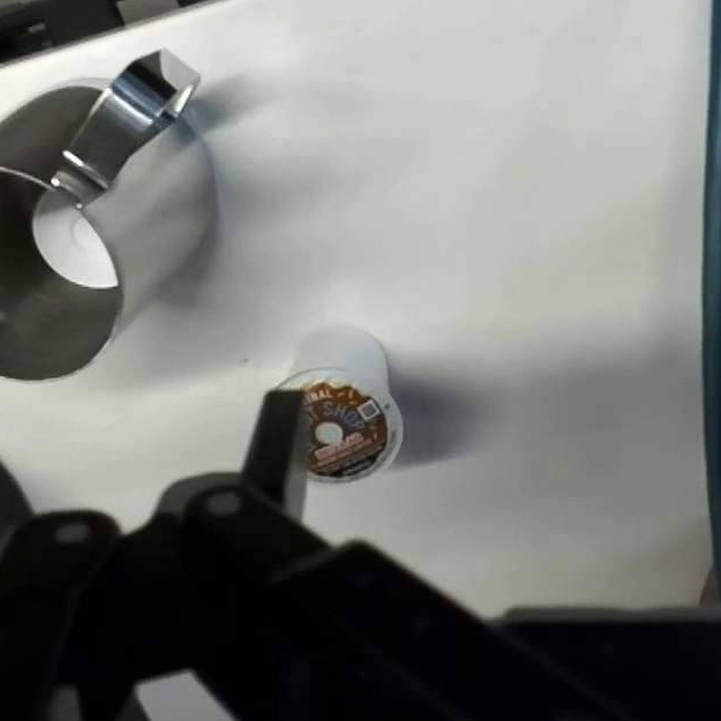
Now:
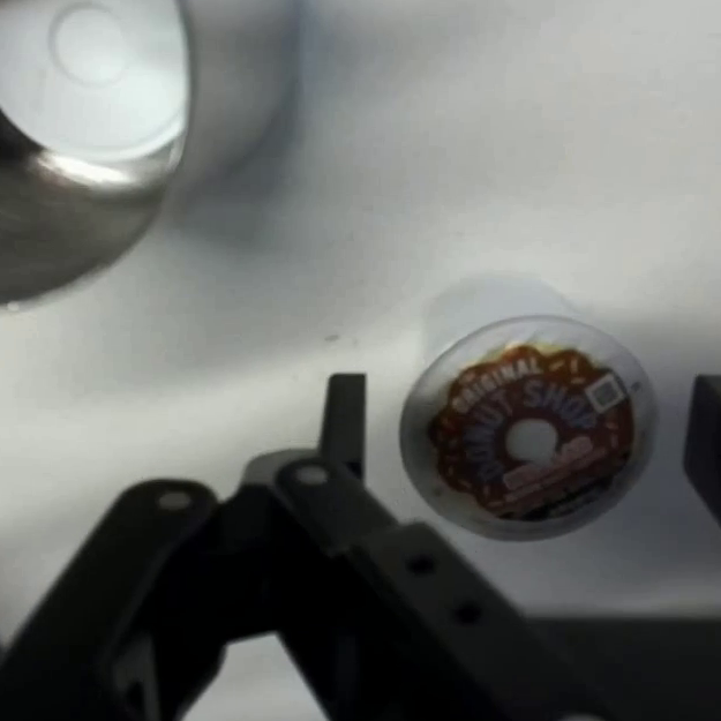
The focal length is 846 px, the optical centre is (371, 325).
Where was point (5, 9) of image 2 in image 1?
[47, 217]
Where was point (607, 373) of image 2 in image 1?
[369, 399]
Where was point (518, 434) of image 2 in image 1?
[321, 430]
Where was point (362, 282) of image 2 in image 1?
[261, 328]
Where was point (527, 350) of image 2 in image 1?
[324, 385]
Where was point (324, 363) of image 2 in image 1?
[241, 375]
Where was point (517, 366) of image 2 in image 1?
[319, 393]
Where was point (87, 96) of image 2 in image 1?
[88, 255]
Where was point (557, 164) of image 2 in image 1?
[374, 265]
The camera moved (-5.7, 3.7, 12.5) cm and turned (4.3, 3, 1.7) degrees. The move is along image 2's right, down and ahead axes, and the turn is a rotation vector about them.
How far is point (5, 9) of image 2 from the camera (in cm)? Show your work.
In image 1: (47, 217)
Lens distortion: small
With the camera's turn undone = (47, 217) rotated by (-4.3, -3, -1.7) degrees = (-5, 290)
Shift in y = 290 - 9 = 281 px
Pixels from centre = 290 - 325 = -35 px
Depth = (focal length · move down - pixels from centre · move ahead) / shift = (846 · 3.7 - (-35) · 12.5) / 281 = (3130.2 - (-437.5)) / 281 = 3567.7 / 281 = 12.7 cm
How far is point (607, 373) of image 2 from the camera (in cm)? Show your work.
In image 1: (369, 399)
Lens distortion: small
With the camera's turn undone = (369, 399) rotated by (-4.3, -3, -1.7) degrees = (328, 464)
Shift in x = 328 - 607 = -279 px
Pixels from centre = 328 - 371 = -43 px
Depth = (focal length · move right - pixels from centre · move ahead) / shift = (846 · (-5.7) - (-43) · 12.5) / (-279) = (-4822.2 - (-537.5)) / (-279) = -4284.7 / (-279) = 15.4 cm
